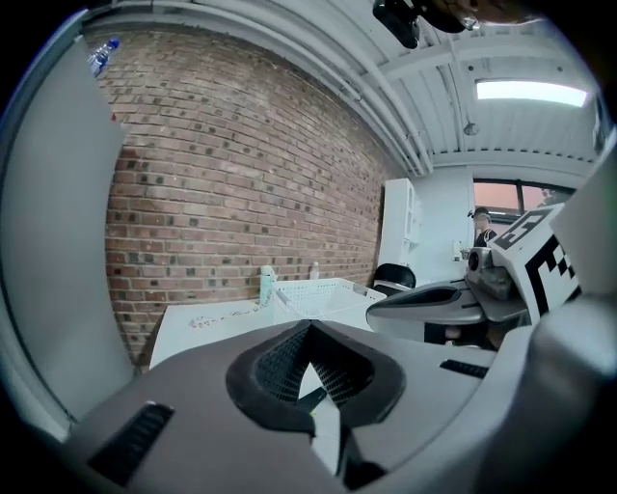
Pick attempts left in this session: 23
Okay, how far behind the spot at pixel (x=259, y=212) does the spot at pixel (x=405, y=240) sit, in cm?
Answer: About 66.3 centimeters further away.
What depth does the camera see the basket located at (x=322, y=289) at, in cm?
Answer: Roughly 62.5 centimeters from the viewpoint.
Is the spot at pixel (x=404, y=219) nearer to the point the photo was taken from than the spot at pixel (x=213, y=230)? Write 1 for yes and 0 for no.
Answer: 0
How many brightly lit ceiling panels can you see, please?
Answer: There is one brightly lit ceiling panel.
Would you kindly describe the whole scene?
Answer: This is a wide, fisheye view of an indoor room with a brick wall and a white beamed ceiling. A white table holds a white basket and a teal bottle-like item, and a gripper fills the foreground. A person is visible in the background on the right.
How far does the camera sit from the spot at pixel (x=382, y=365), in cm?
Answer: Its depth is about 4.6 centimeters.
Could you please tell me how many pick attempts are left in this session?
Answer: There are 23 pick attempts left in this session.
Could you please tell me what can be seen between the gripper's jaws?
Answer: A pale, pointed object can be seen between the dark, ridged jaws.
